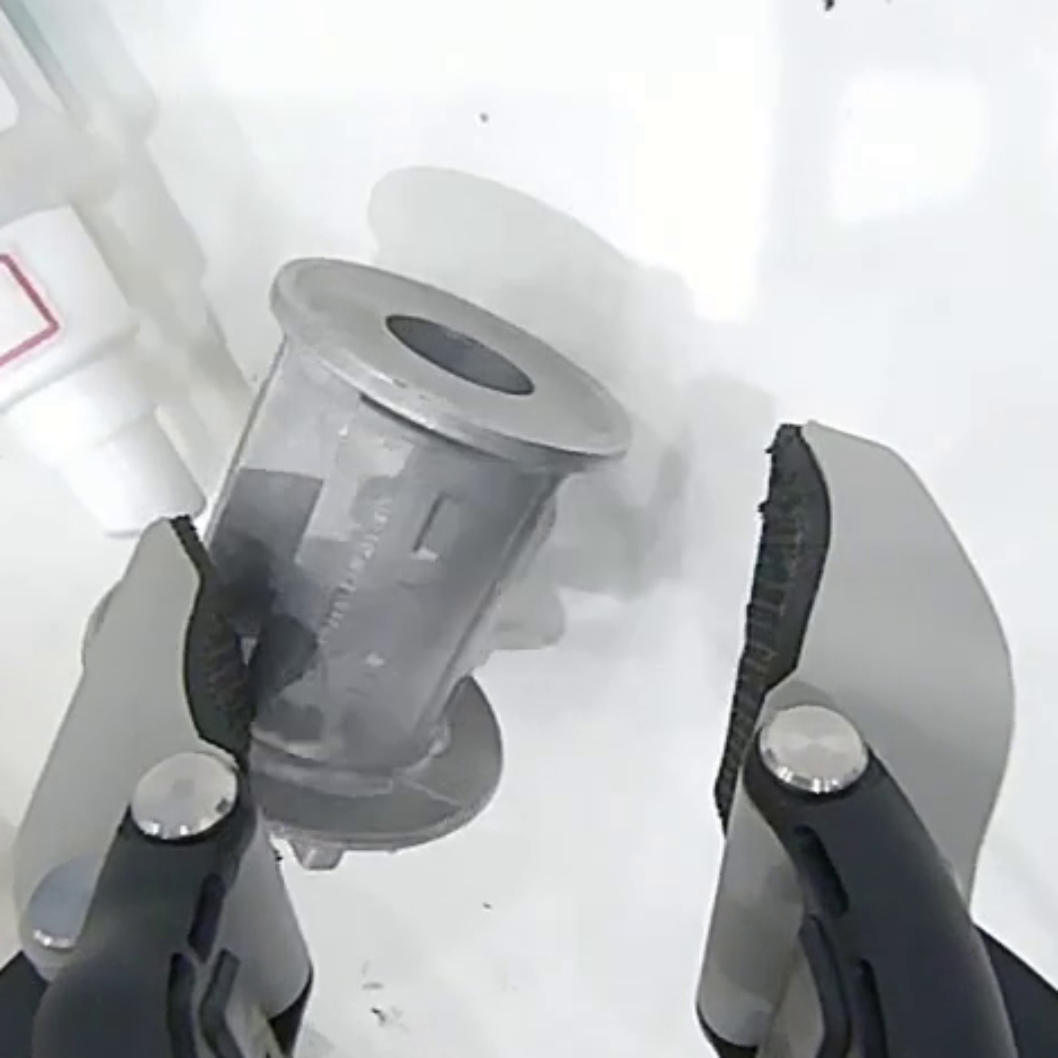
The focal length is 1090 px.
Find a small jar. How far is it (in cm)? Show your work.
Position in the image: (386, 574)
Opposite edges: (213, 513), (502, 624)
Size in the image = √((502 − 213)² + (624 − 513)²) = 310 px
Physical size ≈ 3.2 cm
Distance = focal length × physical size / size in the image = 1090 × 3.2 / 310 = 11.3 cm
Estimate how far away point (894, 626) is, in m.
0.093
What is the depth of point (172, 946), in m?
0.076
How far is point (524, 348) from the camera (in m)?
0.141
